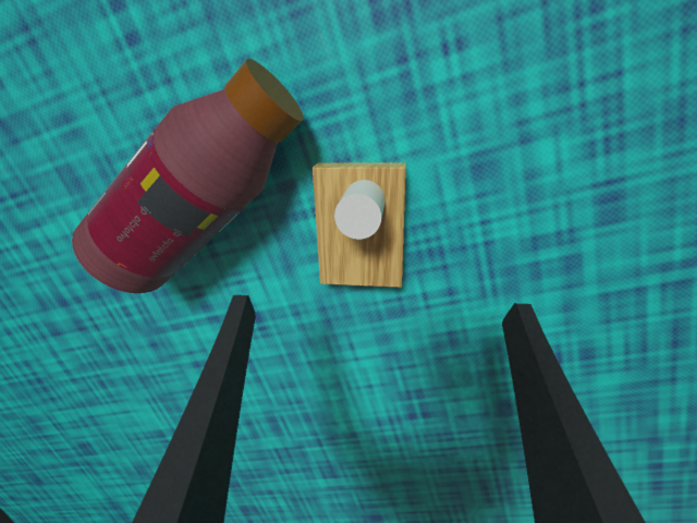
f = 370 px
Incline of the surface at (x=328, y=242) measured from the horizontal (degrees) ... 0
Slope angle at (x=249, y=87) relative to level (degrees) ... 17
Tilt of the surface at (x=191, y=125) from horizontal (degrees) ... 37
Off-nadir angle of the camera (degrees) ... 26
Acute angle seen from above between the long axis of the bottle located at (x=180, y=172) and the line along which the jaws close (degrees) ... 42
